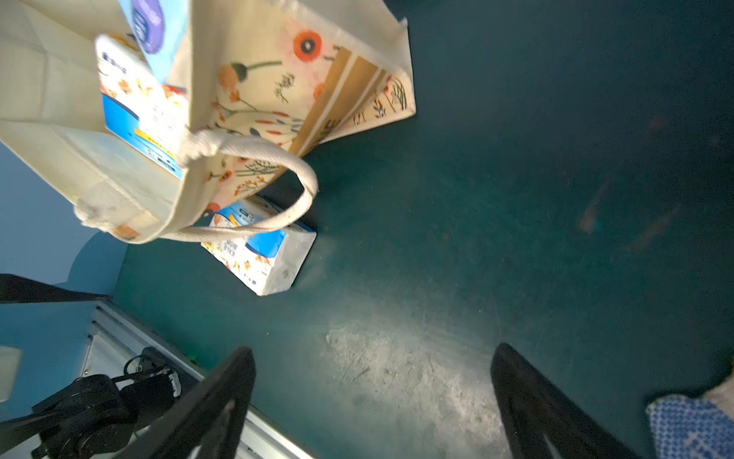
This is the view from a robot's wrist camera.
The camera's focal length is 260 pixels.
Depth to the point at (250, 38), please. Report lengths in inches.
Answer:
~6.6 in.
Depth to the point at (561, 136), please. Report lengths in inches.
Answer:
~10.8 in.
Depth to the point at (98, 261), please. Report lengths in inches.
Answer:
~21.6 in.
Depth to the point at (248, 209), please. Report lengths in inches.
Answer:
~13.3 in.
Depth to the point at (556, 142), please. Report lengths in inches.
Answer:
~10.9 in.
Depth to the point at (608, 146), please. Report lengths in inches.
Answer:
~10.1 in.
